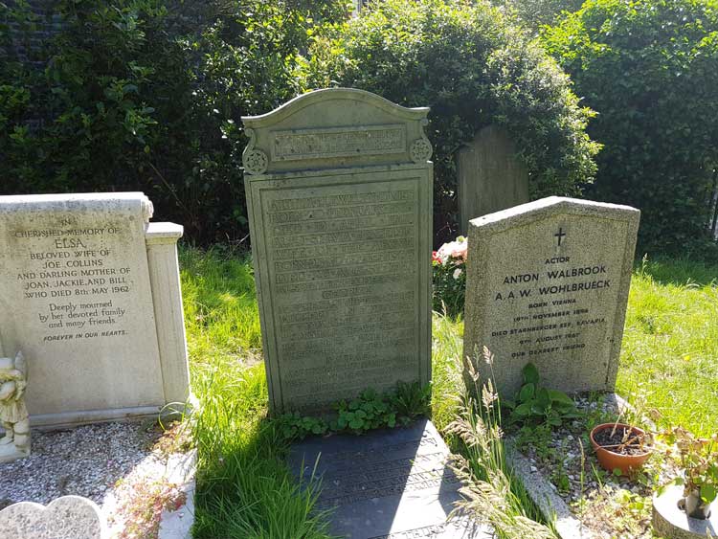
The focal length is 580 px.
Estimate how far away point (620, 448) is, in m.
2.98
